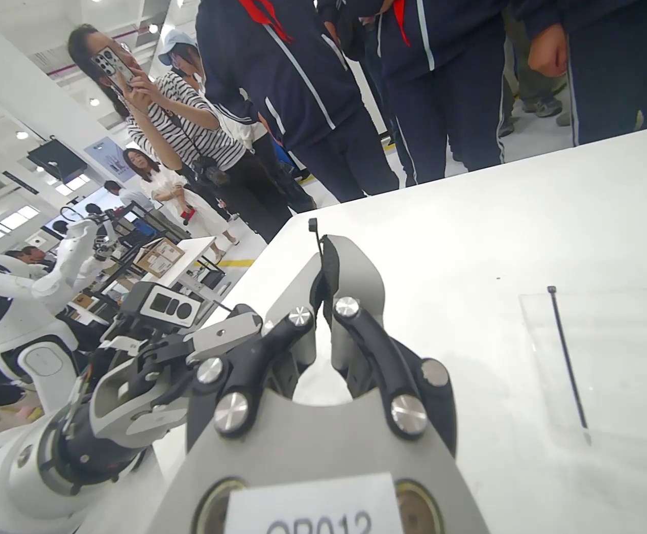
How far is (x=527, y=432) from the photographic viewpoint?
6.30 inches

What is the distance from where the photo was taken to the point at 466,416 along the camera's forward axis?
0.612ft

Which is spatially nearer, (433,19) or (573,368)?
(573,368)

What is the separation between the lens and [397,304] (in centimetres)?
29.1

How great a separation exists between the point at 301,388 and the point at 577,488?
0.25 meters

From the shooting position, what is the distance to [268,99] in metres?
0.72

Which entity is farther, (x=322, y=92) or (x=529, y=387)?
(x=322, y=92)

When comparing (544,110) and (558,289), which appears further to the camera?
(544,110)

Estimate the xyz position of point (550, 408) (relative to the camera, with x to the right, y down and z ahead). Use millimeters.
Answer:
(164, 101, 159)

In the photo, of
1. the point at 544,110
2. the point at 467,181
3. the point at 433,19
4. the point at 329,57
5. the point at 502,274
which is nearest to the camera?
the point at 502,274

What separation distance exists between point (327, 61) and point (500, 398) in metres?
0.88

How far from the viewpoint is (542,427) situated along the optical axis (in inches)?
6.17

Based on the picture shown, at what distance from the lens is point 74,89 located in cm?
337.1

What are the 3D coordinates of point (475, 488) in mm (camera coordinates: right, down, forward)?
(107, 153, 161)

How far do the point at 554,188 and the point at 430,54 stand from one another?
54.3 cm

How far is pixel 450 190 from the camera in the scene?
359mm

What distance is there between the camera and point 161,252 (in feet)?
5.11

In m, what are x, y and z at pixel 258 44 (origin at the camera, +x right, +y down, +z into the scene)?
(-0.187, -0.654, 0.637)

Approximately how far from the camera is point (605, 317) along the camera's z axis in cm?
16.4

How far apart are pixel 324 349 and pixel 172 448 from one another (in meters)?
0.27

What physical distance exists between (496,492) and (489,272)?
0.601ft

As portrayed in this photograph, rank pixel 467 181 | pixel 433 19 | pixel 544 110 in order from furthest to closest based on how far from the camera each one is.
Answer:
pixel 544 110 → pixel 433 19 → pixel 467 181

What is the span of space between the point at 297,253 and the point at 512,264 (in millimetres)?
398
